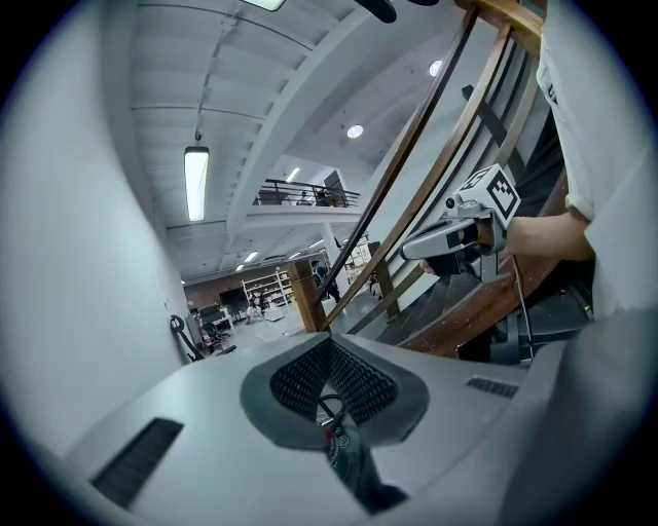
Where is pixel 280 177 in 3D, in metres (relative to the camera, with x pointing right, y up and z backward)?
(-1.630, 2.874, -4.841)

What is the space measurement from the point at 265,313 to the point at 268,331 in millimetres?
1466

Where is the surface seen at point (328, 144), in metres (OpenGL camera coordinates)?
(0.024, 3.966, -4.565)

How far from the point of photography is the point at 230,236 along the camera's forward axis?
2992 mm

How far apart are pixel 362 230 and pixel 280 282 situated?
214.47 inches

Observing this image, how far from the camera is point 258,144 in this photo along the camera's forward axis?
4.035 feet

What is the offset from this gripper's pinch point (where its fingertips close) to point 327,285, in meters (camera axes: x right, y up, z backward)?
(-0.011, -0.122, -1.002)

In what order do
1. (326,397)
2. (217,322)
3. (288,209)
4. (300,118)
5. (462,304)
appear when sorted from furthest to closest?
(217,322) → (288,209) → (326,397) → (300,118) → (462,304)

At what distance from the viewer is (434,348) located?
713mm

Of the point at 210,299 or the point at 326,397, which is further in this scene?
the point at 210,299

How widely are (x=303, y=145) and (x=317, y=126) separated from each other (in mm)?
743

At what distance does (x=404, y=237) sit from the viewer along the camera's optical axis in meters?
2.02

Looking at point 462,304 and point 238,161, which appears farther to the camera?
point 238,161

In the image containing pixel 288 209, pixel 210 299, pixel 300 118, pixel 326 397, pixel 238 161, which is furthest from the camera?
pixel 210 299

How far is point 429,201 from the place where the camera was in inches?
66.47

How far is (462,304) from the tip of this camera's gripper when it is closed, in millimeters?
814

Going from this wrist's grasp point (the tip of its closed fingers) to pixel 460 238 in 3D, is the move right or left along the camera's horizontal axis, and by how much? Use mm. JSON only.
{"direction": "right", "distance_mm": 158}

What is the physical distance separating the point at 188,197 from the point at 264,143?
92.4cm

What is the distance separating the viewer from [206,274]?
16.798 ft

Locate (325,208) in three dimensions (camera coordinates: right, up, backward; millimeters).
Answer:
(-69, 1533, -4365)

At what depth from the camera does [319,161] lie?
17.250 ft

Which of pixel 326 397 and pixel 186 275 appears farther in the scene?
pixel 186 275

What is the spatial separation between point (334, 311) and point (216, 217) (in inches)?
107.96

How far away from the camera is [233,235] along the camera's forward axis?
3009mm

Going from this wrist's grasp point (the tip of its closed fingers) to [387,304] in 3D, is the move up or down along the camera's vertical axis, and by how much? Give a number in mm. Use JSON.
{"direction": "down", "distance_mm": 185}

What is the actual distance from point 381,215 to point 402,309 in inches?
58.18

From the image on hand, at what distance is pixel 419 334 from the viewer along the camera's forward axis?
77.2 cm
